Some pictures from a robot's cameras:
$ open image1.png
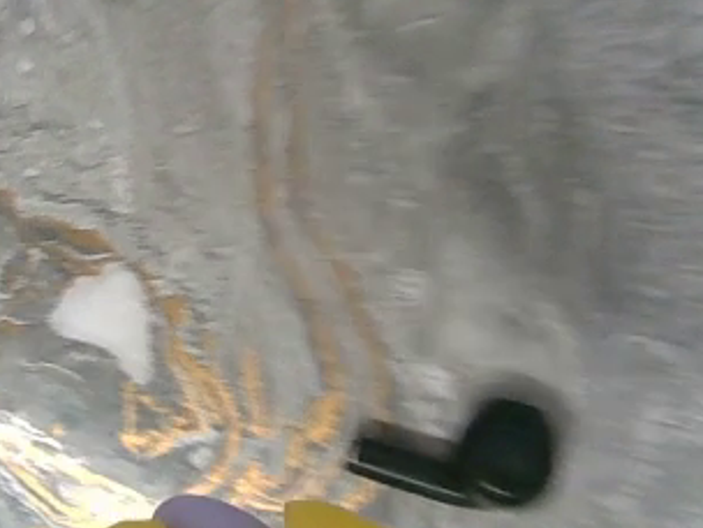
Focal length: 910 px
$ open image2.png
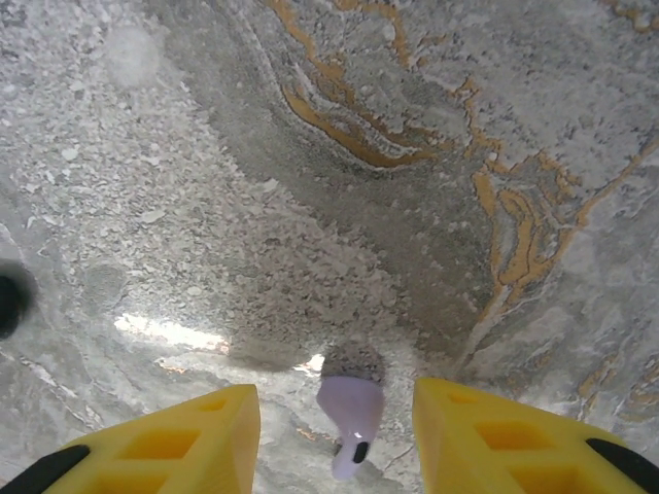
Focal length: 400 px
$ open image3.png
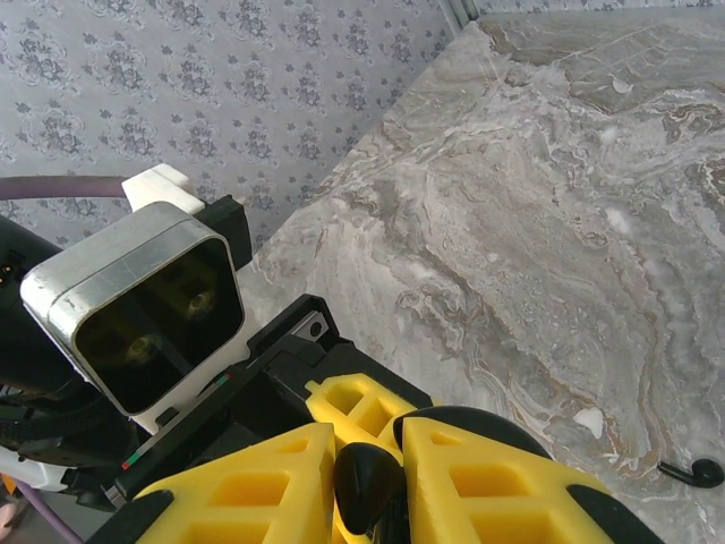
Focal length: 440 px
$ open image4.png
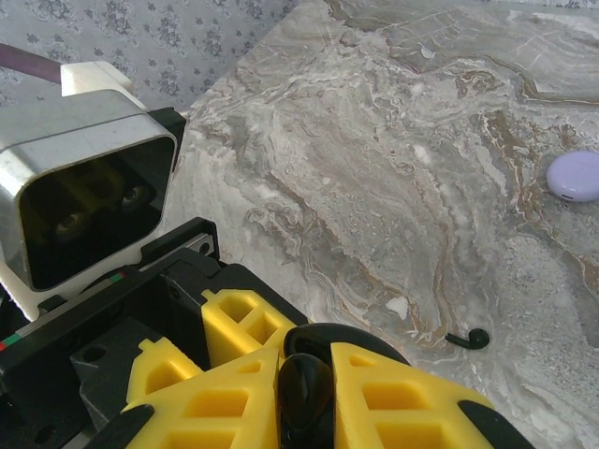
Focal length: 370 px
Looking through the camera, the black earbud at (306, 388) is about 8.6 centimeters away.
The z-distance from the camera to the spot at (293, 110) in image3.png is 70.1 centimeters.
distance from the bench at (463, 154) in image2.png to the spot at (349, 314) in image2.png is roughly 4.5 centimeters
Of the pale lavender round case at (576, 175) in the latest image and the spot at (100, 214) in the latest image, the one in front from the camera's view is the spot at (100, 214) in the latest image.
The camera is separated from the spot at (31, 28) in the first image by 15.4 centimeters.
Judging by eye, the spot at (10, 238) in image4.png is 8.0 centimeters from the camera.
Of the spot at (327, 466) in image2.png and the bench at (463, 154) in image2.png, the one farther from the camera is the spot at (327, 466) in image2.png.
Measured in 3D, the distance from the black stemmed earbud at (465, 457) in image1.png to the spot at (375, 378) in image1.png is 1.9 centimeters.
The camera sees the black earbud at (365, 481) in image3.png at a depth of 8.4 centimeters.
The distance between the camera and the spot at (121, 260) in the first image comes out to 15.6 centimeters.
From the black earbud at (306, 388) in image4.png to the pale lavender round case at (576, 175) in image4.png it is 33.9 centimeters.
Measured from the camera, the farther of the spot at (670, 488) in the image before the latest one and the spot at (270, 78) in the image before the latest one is the spot at (270, 78) in the image before the latest one.
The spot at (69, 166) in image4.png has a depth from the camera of 7.5 centimeters.
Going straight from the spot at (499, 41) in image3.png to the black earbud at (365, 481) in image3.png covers 71.1 centimeters.
